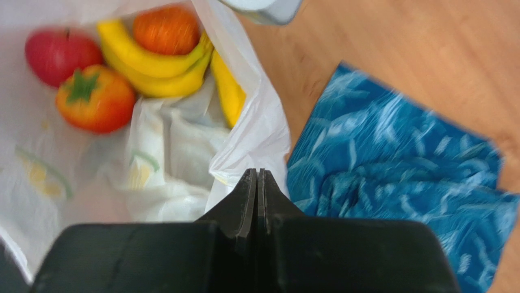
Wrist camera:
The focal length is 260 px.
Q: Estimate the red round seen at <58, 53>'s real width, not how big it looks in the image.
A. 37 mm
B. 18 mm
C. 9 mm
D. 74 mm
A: D. 74 mm
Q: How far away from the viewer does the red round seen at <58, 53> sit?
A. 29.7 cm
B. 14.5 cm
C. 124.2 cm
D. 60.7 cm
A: A. 29.7 cm
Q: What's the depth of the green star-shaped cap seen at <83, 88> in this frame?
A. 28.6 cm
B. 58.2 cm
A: A. 28.6 cm
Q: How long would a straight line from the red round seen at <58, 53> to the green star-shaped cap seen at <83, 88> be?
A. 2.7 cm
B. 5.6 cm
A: B. 5.6 cm
